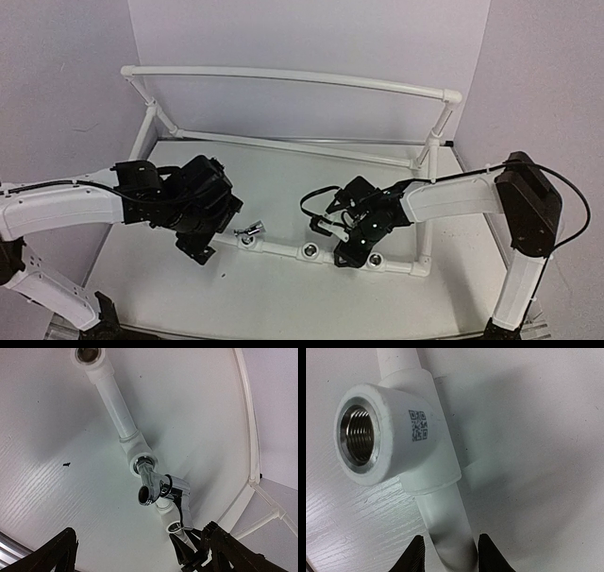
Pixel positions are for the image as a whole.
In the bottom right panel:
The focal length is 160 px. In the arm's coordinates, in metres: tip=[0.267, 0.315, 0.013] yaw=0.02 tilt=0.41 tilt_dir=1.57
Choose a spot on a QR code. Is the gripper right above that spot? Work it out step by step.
QR code: at (418, 425)
Spot straight below the gripper: (455, 540)
Offset right in the picture ≈ -0.015 m
Offset up in the picture ≈ 0.066 m
Picture right, in the arm's axes = (cos(yaw), sin(yaw)) = (cos(0.02), sin(0.02)) = (1.000, 0.020)
Picture up, in the arm's axes = (-sin(yaw), cos(yaw)) = (-0.020, 1.000)
Move = offset right × picture right + offset up × picture up = -0.015 × (1.000, 0.020) + 0.066 × (-0.020, 1.000) = (-0.016, 0.066) m
New position = tip + move = (0.267, 0.315) + (-0.016, 0.066) = (0.251, 0.381) m
Length of the move = √((-0.016)² + 0.066²) = 0.068 m
Lined up (within 0.02 m)? 0.068 ≥ 0.02, so no
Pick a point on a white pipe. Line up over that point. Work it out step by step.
White pipe: at (446, 523)
Spot straight below the gripper: (455, 540)
Offset right in the picture ≈ -0.006 m
Offset up in the picture ≈ 0.018 m
Picture right, in the arm's axes = (cos(yaw), sin(yaw)) = (cos(0.02), sin(0.02)) = (1.000, 0.020)
Picture up, in the arm's axes = (-sin(yaw), cos(yaw)) = (-0.020, 1.000)
Move = offset right × picture right + offset up × picture up = -0.006 × (1.000, 0.020) + 0.018 × (-0.020, 1.000) = (-0.006, 0.018) m
New position = tip + move = (0.267, 0.315) + (-0.006, 0.018) = (0.261, 0.333) m
Length of the move = √((-0.006)² + 0.018²) = 0.019 m
Lined up before moving (within 0.02 m)? 0.019 < 0.02, so yes
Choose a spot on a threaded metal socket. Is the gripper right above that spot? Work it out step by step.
Threaded metal socket: at (358, 434)
Spot straight below the gripper: (455, 540)
Offset right in the picture ≈ -0.037 m
Offset up in the picture ≈ 0.063 m
Picture right, in the arm's axes = (cos(yaw), sin(yaw)) = (cos(0.02), sin(0.02)) = (1.000, 0.020)
Picture up, in the arm's axes = (-sin(yaw), cos(yaw)) = (-0.020, 1.000)
Move = offset right × picture right + offset up × picture up = -0.037 × (1.000, 0.020) + 0.063 × (-0.020, 1.000) = (-0.038, 0.062) m
New position = tip + move = (0.267, 0.315) + (-0.038, 0.062) = (0.229, 0.377) m
Length of the move = √((-0.038)² + 0.062²) = 0.073 m
Lined up (within 0.02 m)? 0.073 ≥ 0.02, so no
